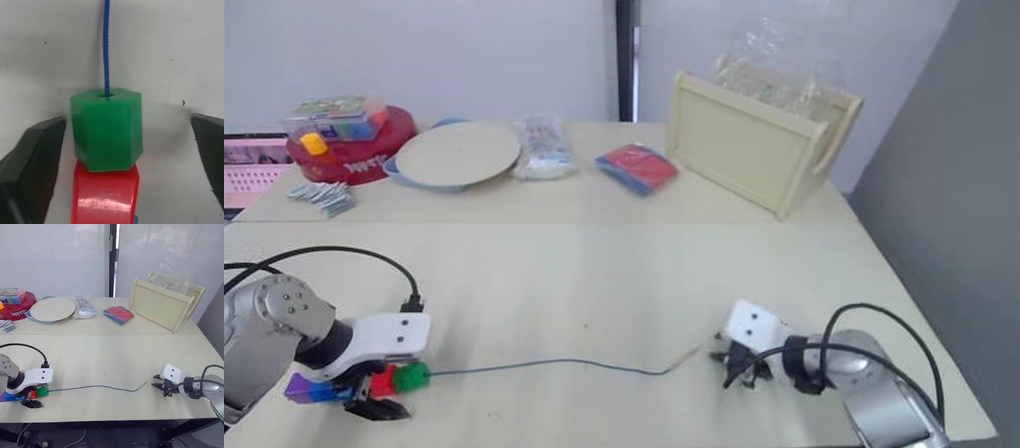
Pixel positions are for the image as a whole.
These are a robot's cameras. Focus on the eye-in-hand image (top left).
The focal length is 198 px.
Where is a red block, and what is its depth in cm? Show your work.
Pixel: (105, 196)
Endpoints: (73, 192), (137, 195)
Span in the image = √((137 - 73)² + (195 - 192)²) = 64 px
Real span ≈ 3.0 cm
Distance = focal length · real span / span in the image = 198 · 3.0 / 64 = 9.3 cm
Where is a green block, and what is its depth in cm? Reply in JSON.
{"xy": [106, 128], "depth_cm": 7.9}
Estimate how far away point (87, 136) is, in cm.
8.1
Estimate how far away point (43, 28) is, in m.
0.099
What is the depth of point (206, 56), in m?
0.104
